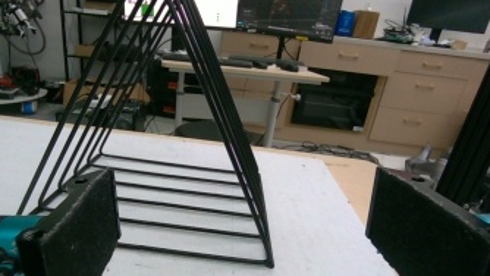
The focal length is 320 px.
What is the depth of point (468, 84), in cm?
241.7
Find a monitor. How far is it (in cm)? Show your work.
Pixel: (452, 13)
Edge pixels: (407, 19), (489, 19)
Apparent size = 489 - 407 = 82 px
Actual size ~ 62.0 cm
Depth = focal length * actual size / apparent size = 320 * 62.0 / 82 = 242.0 cm
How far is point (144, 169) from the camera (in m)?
0.359
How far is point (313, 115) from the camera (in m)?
2.648
